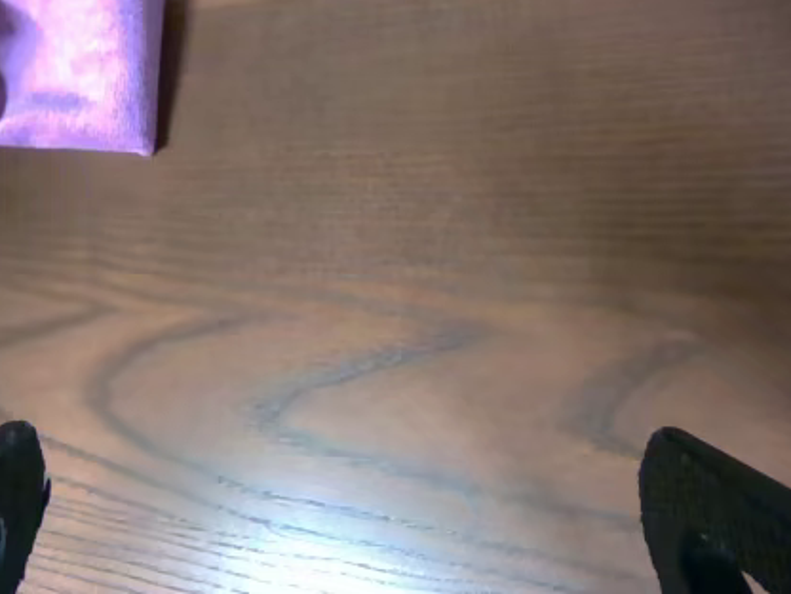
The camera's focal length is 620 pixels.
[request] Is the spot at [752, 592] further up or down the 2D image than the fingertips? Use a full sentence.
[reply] In the 2D image, the spot at [752, 592] appears further down.
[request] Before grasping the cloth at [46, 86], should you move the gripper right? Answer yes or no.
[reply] No.
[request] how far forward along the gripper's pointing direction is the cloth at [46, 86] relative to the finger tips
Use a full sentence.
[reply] Depth-wise, along the approach, the cloth at [46, 86] lies in front of the fingers by 28.3 cm.
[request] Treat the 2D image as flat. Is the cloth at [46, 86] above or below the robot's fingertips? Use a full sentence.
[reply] In the 2D image, the cloth at [46, 86] is above the robot's fingertips.
